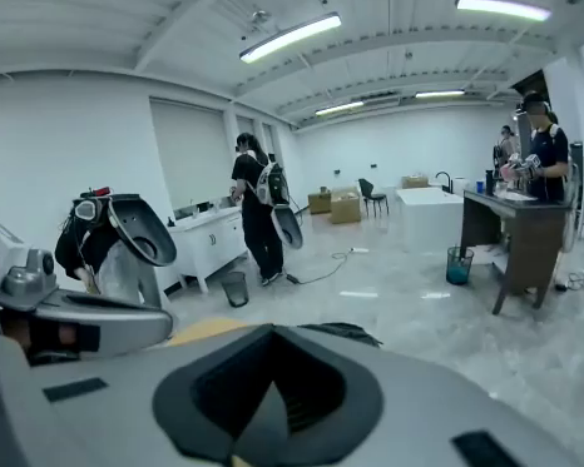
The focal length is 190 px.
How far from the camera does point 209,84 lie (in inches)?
90.45

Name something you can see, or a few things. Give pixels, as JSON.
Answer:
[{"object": "backpack", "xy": [341, 331]}]

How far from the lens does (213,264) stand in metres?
2.082

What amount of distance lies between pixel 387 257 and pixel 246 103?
347.3 centimetres

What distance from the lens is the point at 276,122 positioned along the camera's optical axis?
425.5 cm

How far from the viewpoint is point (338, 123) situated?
15.133ft

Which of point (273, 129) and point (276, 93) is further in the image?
point (273, 129)

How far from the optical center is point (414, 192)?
2.515 m

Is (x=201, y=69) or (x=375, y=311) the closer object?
(x=375, y=311)

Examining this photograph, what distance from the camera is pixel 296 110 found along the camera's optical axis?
3.933m

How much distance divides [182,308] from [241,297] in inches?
26.07

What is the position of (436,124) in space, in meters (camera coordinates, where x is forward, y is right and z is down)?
(3.645, 3.519, -2.617)

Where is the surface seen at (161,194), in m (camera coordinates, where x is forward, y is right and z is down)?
(1.891, -1.507, -0.458)

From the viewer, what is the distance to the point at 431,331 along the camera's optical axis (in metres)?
0.942

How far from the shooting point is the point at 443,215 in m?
1.689

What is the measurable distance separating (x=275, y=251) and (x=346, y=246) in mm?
1079

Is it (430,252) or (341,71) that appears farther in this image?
(341,71)

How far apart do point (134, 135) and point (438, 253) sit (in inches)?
137.45
